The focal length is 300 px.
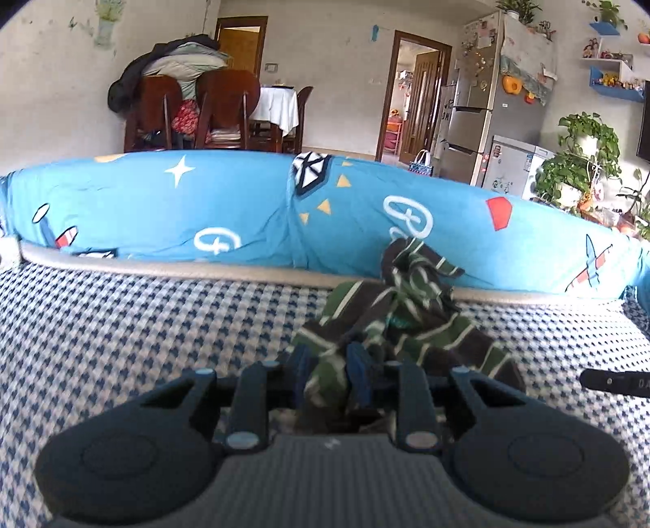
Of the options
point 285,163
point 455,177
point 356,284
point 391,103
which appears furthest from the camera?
point 391,103

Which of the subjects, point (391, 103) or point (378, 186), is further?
point (391, 103)

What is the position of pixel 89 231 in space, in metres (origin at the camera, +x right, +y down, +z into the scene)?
(-0.445, -0.090, 0.418)

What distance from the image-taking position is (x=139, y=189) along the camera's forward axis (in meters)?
0.411

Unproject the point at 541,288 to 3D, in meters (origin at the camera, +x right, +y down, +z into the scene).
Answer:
(0.424, 0.017, 0.505)

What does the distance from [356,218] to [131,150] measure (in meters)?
1.630

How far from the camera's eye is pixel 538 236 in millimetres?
481

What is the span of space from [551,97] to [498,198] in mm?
2314

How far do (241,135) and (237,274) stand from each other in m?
1.343

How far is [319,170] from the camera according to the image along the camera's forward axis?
43.5 cm

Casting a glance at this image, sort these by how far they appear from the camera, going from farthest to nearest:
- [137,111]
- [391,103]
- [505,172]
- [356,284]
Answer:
[391,103] > [505,172] > [137,111] > [356,284]

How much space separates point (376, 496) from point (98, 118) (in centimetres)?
186.4

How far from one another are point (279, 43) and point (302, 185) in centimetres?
410.5

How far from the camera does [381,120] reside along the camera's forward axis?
3740mm

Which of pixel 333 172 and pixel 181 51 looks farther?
pixel 181 51

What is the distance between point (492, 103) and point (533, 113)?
1.373 feet

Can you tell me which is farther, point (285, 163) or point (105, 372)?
point (285, 163)

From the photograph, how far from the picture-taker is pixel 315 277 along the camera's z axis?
454 mm

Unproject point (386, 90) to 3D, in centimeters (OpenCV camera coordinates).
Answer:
(76.0, -261.1, 353.1)

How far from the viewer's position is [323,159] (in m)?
0.443

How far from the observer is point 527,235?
478mm

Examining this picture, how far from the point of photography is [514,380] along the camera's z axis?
30.3 cm

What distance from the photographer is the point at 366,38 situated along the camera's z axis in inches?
122.26
